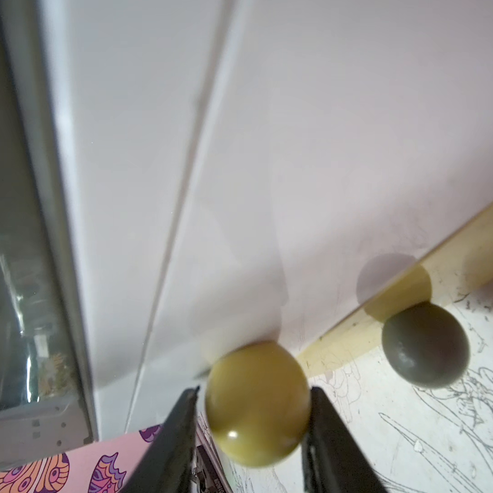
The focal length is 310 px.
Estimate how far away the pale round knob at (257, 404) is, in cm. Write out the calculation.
True size: about 3.0 cm
Endpoints: (206, 411), (309, 398)
Apparent size = sqrt((309 - 206)^2 + (411 - 398)^2) = 104 px
Depth = focal length * true size / apparent size = 310 * 3.0 / 104 = 8.9 cm
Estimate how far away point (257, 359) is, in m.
0.091
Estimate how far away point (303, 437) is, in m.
0.088
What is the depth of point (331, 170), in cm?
4.1
